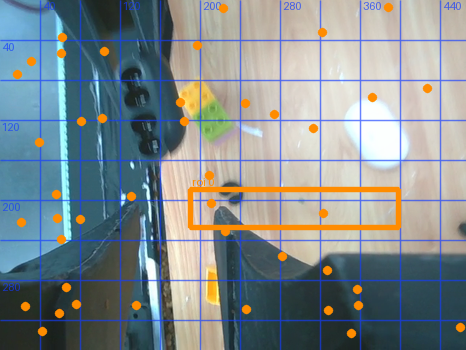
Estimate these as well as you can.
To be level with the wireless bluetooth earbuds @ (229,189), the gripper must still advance 0.122 m.
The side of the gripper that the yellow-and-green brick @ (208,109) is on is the right.
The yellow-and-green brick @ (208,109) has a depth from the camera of 0.319 m.
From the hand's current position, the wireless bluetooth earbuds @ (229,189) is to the right.
